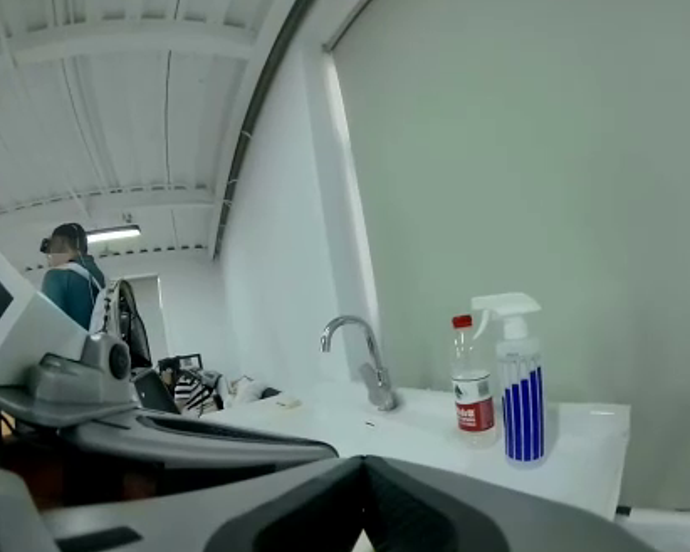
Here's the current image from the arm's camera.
what's the gap in depth from the surface at (245, 536) to the surface at (234, 121)

189.9 cm.

Tell me the distance from the viewpoint to the surface at (264, 138).

176.3 cm.

Estimate the camera's range to the surface at (462, 497).

5.4 cm.

Which of the surface at (460, 148) and the surface at (551, 406) is at the front, depth-wise?

The surface at (551, 406).

